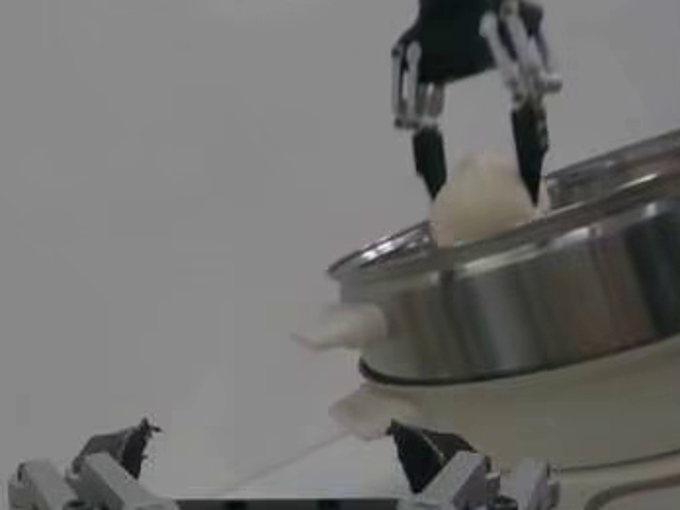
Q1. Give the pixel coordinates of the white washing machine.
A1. Not in this picture.

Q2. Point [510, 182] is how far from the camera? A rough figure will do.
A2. 16 inches.

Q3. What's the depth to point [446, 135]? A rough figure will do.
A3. 33 inches.

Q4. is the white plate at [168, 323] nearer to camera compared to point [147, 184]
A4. Not in the image.

